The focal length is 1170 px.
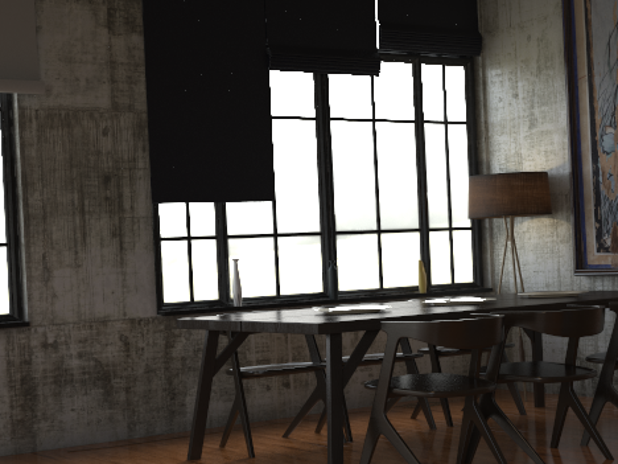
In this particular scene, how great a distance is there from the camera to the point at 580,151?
1087 centimetres

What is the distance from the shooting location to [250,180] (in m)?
10.1

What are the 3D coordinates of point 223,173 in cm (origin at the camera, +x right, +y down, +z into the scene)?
(-73, -49, 994)

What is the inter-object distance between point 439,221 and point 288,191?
1815 mm

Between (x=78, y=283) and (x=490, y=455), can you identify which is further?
(x=78, y=283)

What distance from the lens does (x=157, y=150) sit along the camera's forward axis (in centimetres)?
955

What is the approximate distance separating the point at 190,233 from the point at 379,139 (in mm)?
2280

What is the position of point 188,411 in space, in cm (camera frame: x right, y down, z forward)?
(-100, 149, 959)

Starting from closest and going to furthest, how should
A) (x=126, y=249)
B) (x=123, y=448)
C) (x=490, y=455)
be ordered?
(x=490, y=455) < (x=123, y=448) < (x=126, y=249)

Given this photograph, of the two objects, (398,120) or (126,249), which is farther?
(398,120)

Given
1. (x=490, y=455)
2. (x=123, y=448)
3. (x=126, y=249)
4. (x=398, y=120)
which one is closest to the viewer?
(x=490, y=455)

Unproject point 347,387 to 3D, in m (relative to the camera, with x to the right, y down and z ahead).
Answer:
(0.35, 1.41, 10.63)

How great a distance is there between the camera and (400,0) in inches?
442

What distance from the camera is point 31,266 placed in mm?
8799

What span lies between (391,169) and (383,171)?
0.32 feet

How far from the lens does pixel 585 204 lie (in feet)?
35.5

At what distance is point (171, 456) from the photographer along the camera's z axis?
8.33 meters

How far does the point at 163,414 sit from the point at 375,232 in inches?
111

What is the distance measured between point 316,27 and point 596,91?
253 centimetres

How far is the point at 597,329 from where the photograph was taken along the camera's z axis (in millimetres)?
7553

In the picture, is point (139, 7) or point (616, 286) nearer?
point (139, 7)

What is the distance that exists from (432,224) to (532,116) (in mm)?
1363

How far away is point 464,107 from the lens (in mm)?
11803
